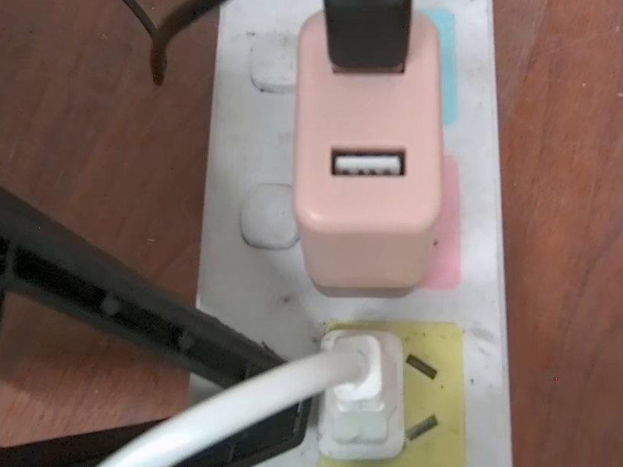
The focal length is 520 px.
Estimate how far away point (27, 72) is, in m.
0.174
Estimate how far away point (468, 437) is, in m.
0.122
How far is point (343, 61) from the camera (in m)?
0.092
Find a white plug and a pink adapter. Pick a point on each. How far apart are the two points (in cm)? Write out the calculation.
White plug: at (363, 432), depth: about 11.2 cm
Pink adapter: at (368, 117), depth: about 9.3 cm
Difference across the image: about 5.7 cm
Depth difference = 11.2 - 9.3 = 1.9 cm
Straight-line distance = sqrt(difference across the image^2 + depth difference^2) = sqrt(5.7^2 + 1.9^2) = 6.0 cm
